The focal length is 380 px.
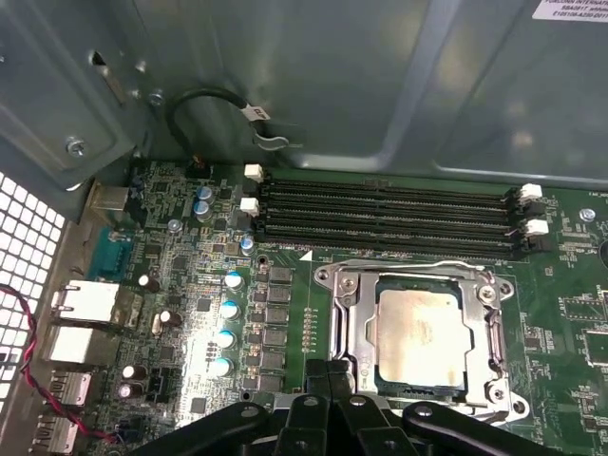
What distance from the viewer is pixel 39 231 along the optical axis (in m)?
0.150

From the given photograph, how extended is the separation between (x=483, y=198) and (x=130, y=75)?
0.611 ft

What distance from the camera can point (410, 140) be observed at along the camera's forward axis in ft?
0.626

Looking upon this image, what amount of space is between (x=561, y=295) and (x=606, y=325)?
24mm

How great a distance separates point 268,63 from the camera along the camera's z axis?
15.4 centimetres

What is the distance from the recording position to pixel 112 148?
0.518ft

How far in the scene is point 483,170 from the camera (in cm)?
20.9

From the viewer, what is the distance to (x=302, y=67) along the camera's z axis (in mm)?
154

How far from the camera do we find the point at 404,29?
13.4 cm

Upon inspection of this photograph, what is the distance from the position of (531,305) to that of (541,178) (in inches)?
2.88

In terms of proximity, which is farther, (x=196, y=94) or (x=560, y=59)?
(x=196, y=94)

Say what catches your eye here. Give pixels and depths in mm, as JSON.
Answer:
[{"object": "green motherboard", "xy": [190, 285], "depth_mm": 192}]

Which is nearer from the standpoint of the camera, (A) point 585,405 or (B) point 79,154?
(B) point 79,154

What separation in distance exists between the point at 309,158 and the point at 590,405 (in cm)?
18.4

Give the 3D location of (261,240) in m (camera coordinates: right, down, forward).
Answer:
(-0.021, 0.004, 0.198)

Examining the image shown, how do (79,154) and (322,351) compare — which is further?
(322,351)

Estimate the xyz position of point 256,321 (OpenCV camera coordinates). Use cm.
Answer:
(-2.2, 4.4, 18.5)

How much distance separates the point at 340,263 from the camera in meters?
0.195
